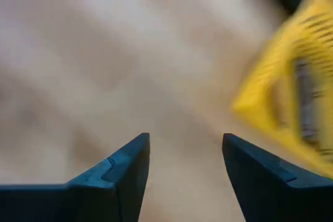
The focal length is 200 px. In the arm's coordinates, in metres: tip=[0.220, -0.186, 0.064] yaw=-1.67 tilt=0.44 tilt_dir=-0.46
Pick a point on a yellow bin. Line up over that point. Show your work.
Yellow bin: pixel (309, 105)
Where the gripper would land: (171, 135)
Error right in the image ≈ 0.142 m
Error up in the image ≈ 0.029 m
Image right, in the arm's axes = (cos(yaw), sin(yaw)) = (cos(-1.67), sin(-1.67)) = (-0.099, -0.995)
Image up, in the arm's axes = (-sin(yaw), cos(yaw)) = (0.995, -0.099)
Move = error right × image right + error up × image up = 0.142 × (-0.099, -0.995) + 0.029 × (0.995, -0.099) = (0.015, -0.144) m
Target = tip + move = (0.220, -0.186) + (0.015, -0.144) = (0.235, -0.330) m
Distance to move = √(0.015² + (-0.144)²) = 0.145 m
Already lined up (within 0.02 m)? 0.145 ≥ 0.02, so no
